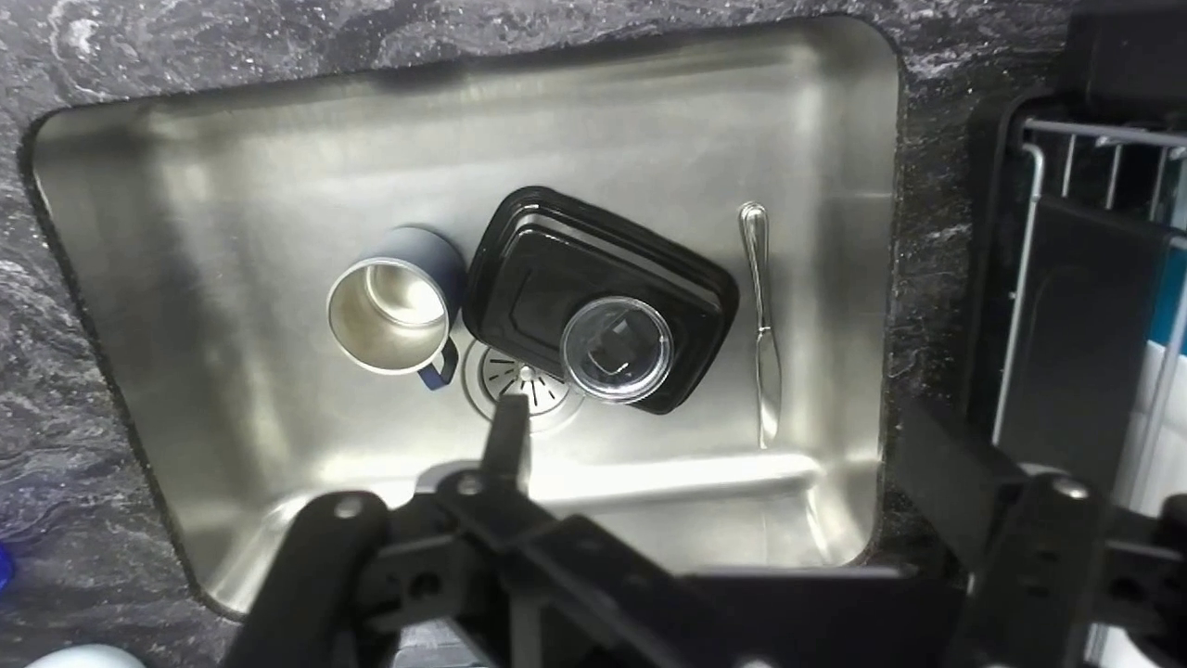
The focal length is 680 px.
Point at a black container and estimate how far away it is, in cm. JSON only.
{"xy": [594, 277], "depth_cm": 52.5}
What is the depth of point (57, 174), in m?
0.434
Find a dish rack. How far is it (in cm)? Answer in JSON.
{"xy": [1020, 277], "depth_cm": 36.2}
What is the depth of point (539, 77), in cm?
51.3
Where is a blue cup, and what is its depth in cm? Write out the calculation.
Position in the image: (398, 301)
Opposite edges: (381, 373), (407, 227)
Span in the image = sqrt((407 - 381)^2 + (373 - 227)^2) = 148 px
Real span ≈ 11.6 cm
Distance = focal length * real span / span in the image = 680 * 11.6 / 148 = 53.3 cm
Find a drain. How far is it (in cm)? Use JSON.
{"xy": [501, 372], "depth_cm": 61.3}
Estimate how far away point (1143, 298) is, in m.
0.280
